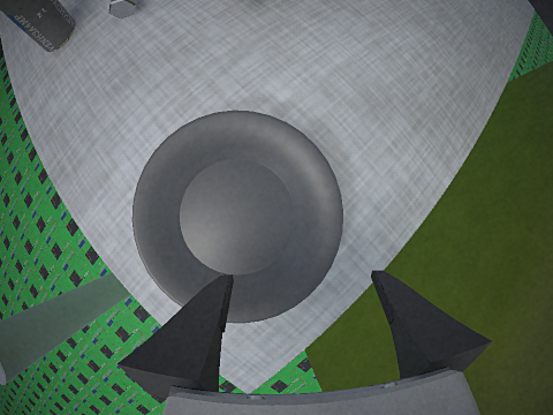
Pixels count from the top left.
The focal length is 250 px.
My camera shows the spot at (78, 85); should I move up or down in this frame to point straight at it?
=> up
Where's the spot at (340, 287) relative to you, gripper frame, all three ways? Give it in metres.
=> right by 0.042 meters, down by 0.084 meters, forward by 0.069 meters
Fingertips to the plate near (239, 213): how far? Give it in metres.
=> around 0.102 meters
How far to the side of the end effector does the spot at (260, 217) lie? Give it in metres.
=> left by 0.026 meters
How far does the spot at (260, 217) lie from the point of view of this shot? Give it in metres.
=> around 0.200 meters
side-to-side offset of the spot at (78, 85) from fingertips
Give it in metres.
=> left by 0.223 meters
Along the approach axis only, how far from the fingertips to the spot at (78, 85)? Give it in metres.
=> around 0.144 meters
